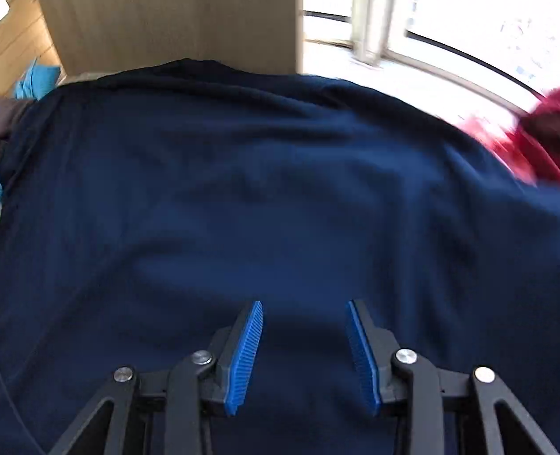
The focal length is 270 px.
Operator: Estimate the real-world distance between the spot at pixel <266, 86> and the spot at pixel <232, 386>.
Robot: 247 mm
Operator: Relative to the spot at pixel <176, 19>, how far back does the spot at pixel <325, 1> sit?
Robot: 51 mm
Operator: What's the camera depth reading for the spot at pixel <232, 386>?
Robot: 65 mm
Operator: From the camera's point of view, is the spot at pixel <385, 99> or the spot at pixel <201, 384> farther away?
Robot: the spot at pixel <385, 99>
Operator: More than 400 mm between the camera and the spot at pixel <308, 112>? Answer yes or no.
Robot: no
Operator: distance from camera to the spot at pixel <266, 86>?
Robot: 236 mm
Operator: What is the distance between the spot at pixel <176, 19> and the spot at pixel <385, 99>, measured point to point?
Robot: 246 mm
